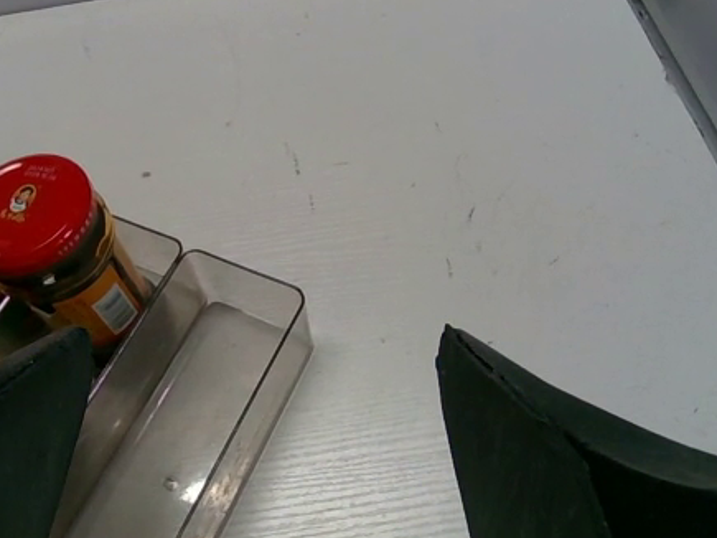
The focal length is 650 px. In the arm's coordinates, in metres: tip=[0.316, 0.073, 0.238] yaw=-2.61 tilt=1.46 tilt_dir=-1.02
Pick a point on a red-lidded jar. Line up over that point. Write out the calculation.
Red-lidded jar: pixel (35, 228)
Spot straight below the gripper: (339, 534)
Gap right in the picture ≈ -0.121 m
Gap up in the picture ≈ 0.104 m
Picture right, in the arm's axes = (cos(yaw), sin(yaw)) = (cos(-2.61), sin(-2.61)) = (-0.862, -0.507)
Picture up, in the arm's axes = (-sin(yaw), cos(yaw)) = (0.507, -0.862)
Move = gap right · picture right + gap up · picture up = -0.121 · (-0.862, -0.507) + 0.104 · (0.507, -0.862) = (0.157, -0.028) m
Goal = tip + move = (0.316, 0.073) + (0.157, -0.028) = (0.473, 0.045) m
Length of the move = √(0.157² + (-0.028)²) = 0.159 m
Already lined up (within 0.02 m)? 0.159 ≥ 0.02, so no
